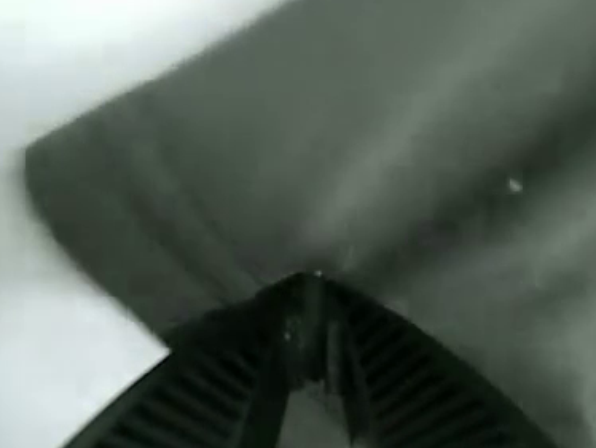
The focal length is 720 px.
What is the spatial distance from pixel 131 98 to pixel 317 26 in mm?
34

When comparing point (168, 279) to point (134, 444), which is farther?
point (168, 279)

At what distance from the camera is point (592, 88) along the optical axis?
0.12m

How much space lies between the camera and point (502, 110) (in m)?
0.12

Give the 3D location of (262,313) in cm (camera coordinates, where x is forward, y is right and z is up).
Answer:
(11.7, -0.6, -1.4)

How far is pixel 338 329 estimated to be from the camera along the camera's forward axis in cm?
11.6

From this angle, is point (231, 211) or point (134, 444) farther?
point (231, 211)

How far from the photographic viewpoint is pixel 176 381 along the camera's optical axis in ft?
0.33

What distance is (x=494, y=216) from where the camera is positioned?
13.1 centimetres

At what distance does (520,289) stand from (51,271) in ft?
0.29

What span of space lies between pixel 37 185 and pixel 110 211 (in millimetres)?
13

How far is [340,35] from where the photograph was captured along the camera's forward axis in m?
0.12

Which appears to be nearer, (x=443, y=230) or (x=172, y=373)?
(x=172, y=373)

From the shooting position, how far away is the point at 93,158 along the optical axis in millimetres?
130

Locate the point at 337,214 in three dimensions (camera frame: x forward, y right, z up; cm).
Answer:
(13.1, 0.7, 0.2)

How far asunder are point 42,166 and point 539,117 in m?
0.09

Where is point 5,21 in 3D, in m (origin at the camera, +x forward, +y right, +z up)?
(0.118, -0.046, 0.032)

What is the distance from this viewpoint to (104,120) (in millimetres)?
126

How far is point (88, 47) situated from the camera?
0.12 meters

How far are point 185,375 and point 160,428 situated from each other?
0.40 inches
